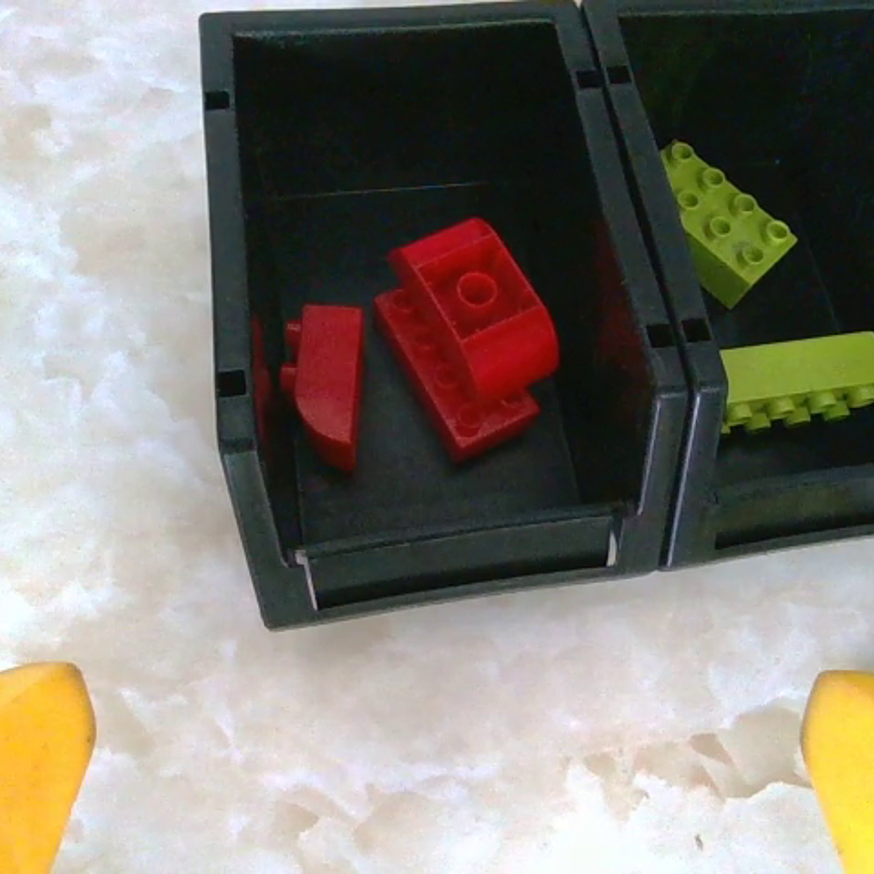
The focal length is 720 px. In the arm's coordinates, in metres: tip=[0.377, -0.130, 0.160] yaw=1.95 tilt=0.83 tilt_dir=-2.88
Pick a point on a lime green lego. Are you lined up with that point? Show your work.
Lime green lego: pixel (800, 381)
Spot straight below the gripper: (389, 712)
Error right in the picture ~ 0.133 m
Error up in the picture ~ 0.104 m
Picture right, in the arm's axes = (cos(yaw), sin(yaw)) = (cos(1.95), sin(1.95)) = (-0.370, 0.929)
Picture up, in the arm's axes = (-sin(yaw), cos(yaw)) = (-0.929, -0.370)
Move = error right * picture right + error up * picture up = 0.133 * (-0.370, 0.929) + 0.104 * (-0.929, -0.370) = (-0.146, 0.085) m
New position = tip + move = (0.377, -0.130) + (-0.146, 0.085) = (0.231, -0.045) m
Length of the move = sqrt((-0.146)**2 + 0.085**2) = 0.169 m
Lined up (within 0.02 m)? 0.169 >= 0.02, so no
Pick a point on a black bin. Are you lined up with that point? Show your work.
Black bin: pixel (366, 128)
Spot straight below the gripper: (389, 712)
Error right in the picture ~ -0.016 m
Error up in the picture ~ 0.196 m
Picture right, in the arm's axes = (cos(yaw), sin(yaw)) = (cos(1.95), sin(1.95)) = (-0.370, 0.929)
Picture up, in the arm's axes = (-sin(yaw), cos(yaw)) = (-0.929, -0.370)
Move = error right * picture right + error up * picture up = -0.016 * (-0.370, 0.929) + 0.196 * (-0.929, -0.370) = (-0.176, -0.087) m
New position = tip + move = (0.377, -0.130) + (-0.176, -0.087) = (0.201, -0.217) m
Length of the move = sqrt((-0.176)**2 + (-0.087)**2) = 0.196 m
Lined up (within 0.02 m)? 0.196 >= 0.02, so no
